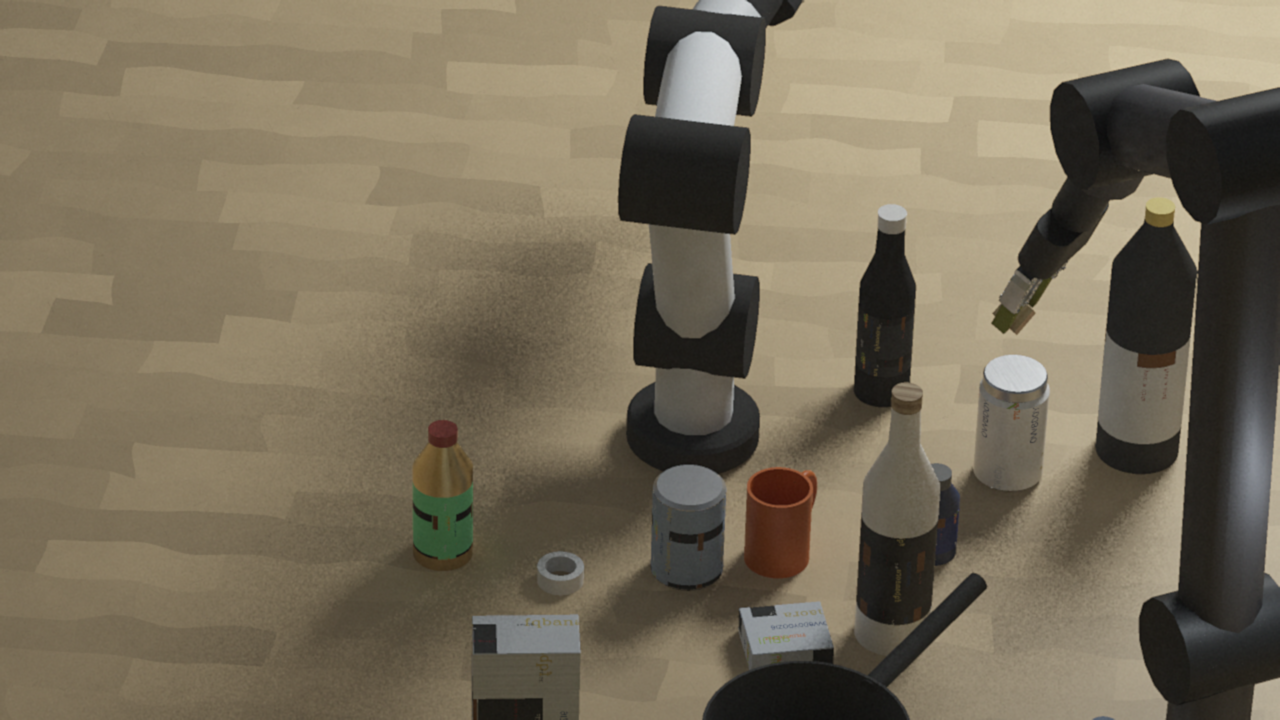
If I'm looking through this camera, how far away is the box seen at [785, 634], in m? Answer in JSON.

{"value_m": 5.29}

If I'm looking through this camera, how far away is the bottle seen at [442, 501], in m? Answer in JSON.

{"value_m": 5.35}

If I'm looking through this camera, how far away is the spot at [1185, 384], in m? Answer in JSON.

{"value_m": 5.53}

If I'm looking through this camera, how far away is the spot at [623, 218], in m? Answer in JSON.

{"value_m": 5.25}

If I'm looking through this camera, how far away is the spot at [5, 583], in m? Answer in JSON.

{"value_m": 5.37}

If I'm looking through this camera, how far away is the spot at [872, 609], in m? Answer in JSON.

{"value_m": 5.28}

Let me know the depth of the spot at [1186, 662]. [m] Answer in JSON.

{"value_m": 4.98}

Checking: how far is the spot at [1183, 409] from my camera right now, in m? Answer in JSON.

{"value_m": 5.65}

